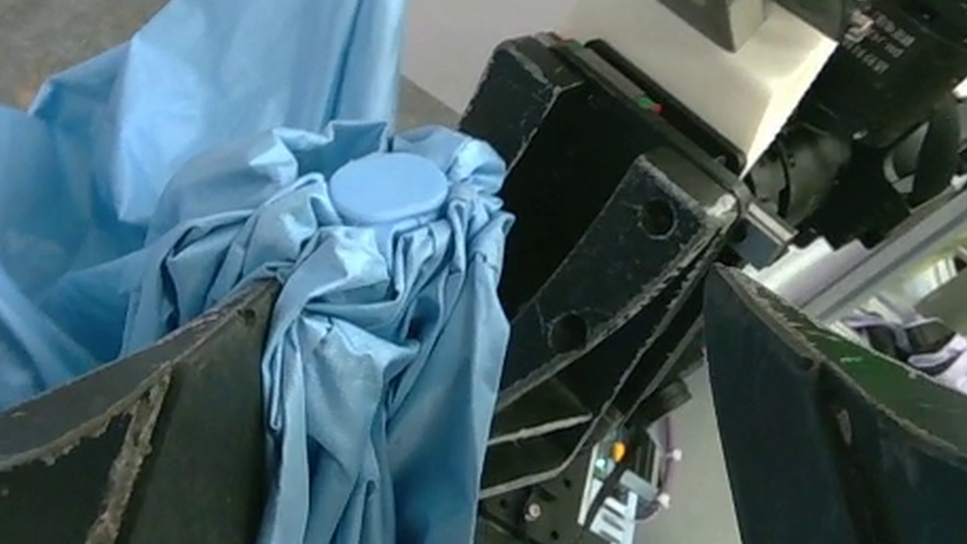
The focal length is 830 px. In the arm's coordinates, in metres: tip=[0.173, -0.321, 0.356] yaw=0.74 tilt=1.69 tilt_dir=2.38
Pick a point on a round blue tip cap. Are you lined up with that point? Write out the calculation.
Round blue tip cap: pixel (381, 189)
Spot straight below the gripper: (498, 296)
Gap right in the picture ≈ -0.025 m
Gap up in the picture ≈ 0.014 m
Picture right, in the arm's axes = (cos(yaw), sin(yaw)) = (cos(0.74), sin(0.74)) = (0.738, 0.674)
Picture up, in the arm's axes = (-sin(yaw), cos(yaw)) = (-0.674, 0.738)
Move = gap right × picture right + gap up × picture up = -0.025 × (0.738, 0.674) + 0.014 × (-0.674, 0.738) = (-0.028, -0.007) m
Target = tip + move = (0.173, -0.321) + (-0.028, -0.007) = (0.145, -0.328) m
Length of the move = √((-0.028)² + (-0.007)²) = 0.029 m
Lined up (within 0.02 m)? 0.029 ≥ 0.02, so no
